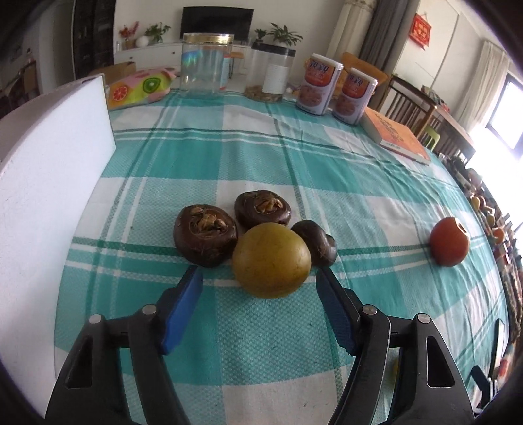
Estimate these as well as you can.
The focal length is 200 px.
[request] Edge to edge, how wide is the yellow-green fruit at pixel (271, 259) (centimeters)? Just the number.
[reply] 4.5
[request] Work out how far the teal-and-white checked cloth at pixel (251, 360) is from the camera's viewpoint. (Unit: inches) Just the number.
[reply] 4.1
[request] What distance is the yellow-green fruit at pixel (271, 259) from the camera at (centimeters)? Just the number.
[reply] 10.8
